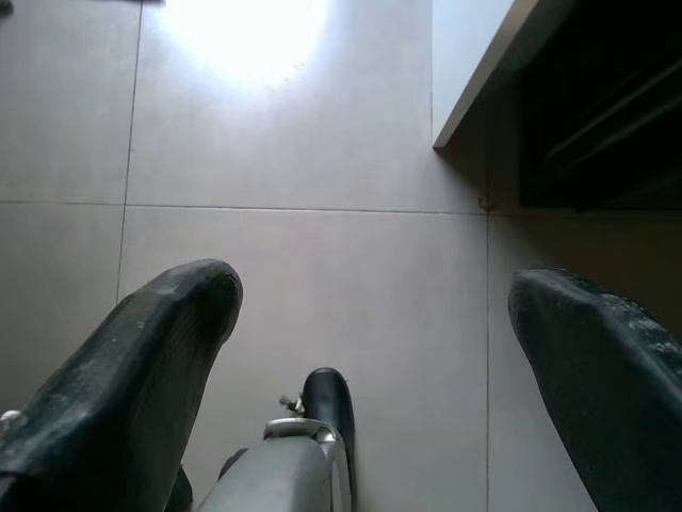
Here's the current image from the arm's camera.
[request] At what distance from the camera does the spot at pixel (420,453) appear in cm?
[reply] 61.9 centimetres.
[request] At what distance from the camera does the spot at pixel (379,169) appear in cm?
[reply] 67.5 centimetres.
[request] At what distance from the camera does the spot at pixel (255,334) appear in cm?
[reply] 65.2 centimetres.
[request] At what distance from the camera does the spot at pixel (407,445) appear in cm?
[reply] 62.1 centimetres.
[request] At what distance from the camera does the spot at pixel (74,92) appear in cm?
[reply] 72.1 centimetres.
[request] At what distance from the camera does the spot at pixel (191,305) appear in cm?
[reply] 7.7 centimetres.
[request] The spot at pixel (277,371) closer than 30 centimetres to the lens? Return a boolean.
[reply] False
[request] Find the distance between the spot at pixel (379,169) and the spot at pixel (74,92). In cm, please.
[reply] 53.4 centimetres.
